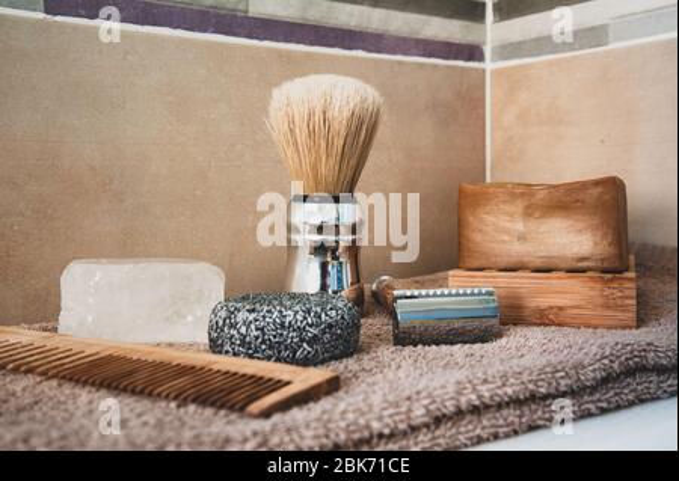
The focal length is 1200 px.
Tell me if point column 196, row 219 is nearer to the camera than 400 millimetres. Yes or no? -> no
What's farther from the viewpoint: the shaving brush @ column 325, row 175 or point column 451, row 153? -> point column 451, row 153
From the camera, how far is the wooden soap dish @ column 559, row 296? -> about 582 millimetres
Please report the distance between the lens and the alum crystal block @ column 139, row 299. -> about 564 millimetres
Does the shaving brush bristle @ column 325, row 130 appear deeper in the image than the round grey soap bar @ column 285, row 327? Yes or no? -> yes
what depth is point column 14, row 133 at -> about 613 millimetres
